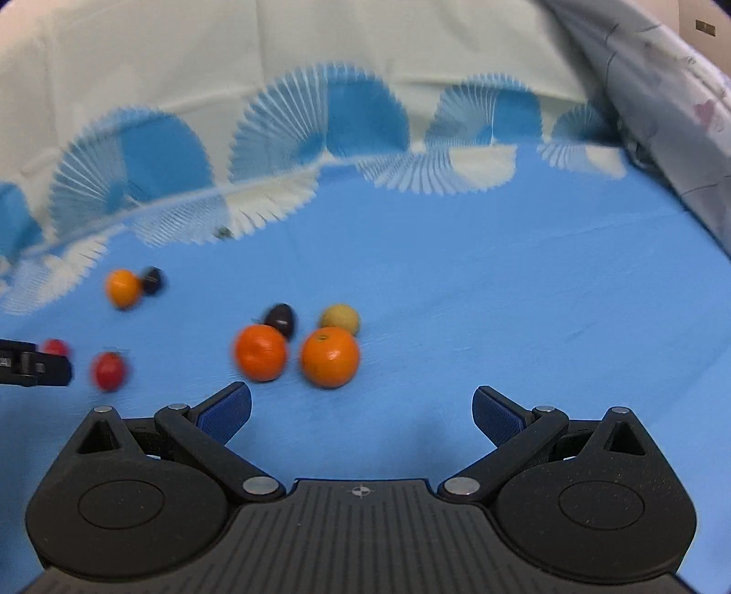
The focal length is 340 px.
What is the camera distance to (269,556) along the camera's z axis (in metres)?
0.04

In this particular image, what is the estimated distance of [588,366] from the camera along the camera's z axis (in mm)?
207

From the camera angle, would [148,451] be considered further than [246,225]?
No

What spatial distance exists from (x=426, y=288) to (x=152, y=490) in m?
0.25

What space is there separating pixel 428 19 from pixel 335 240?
40.5 cm

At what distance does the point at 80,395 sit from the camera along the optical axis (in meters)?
0.21

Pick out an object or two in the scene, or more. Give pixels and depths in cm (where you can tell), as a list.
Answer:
- grey crumpled sheet (663, 101)
- stemmed tomato (108, 370): 21.1 cm

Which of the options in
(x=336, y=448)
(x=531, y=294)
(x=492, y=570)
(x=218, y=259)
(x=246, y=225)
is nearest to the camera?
(x=492, y=570)

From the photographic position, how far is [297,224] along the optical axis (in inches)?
14.09

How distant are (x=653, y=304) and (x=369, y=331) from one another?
0.28 m

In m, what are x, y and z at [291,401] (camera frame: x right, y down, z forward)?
(-0.045, 0.061, 0.211)

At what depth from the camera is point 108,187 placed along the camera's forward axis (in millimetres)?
369

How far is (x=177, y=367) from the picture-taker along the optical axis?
233 millimetres

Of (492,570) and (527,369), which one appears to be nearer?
(492,570)

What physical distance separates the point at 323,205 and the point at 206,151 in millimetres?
200

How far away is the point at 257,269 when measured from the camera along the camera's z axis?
0.31 metres

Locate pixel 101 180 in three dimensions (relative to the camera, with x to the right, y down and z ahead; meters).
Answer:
(-0.373, -0.181, 0.359)

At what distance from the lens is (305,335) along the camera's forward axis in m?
0.25
